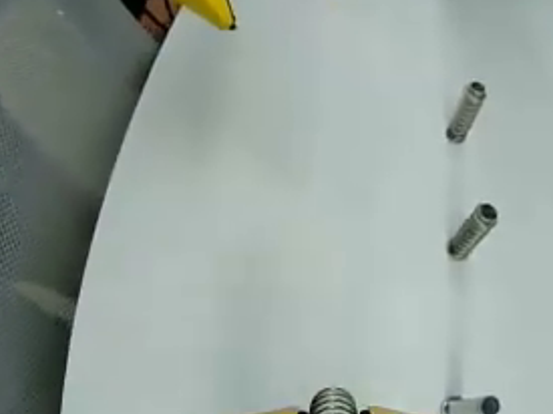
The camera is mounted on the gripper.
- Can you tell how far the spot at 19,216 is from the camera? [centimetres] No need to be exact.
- 30 cm
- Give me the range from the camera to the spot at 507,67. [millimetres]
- 351 mm
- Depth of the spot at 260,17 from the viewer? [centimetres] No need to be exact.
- 39 cm
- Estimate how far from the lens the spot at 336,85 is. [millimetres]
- 342 mm
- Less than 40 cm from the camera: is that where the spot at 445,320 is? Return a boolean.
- true
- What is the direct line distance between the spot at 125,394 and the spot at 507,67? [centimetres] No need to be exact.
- 42 cm
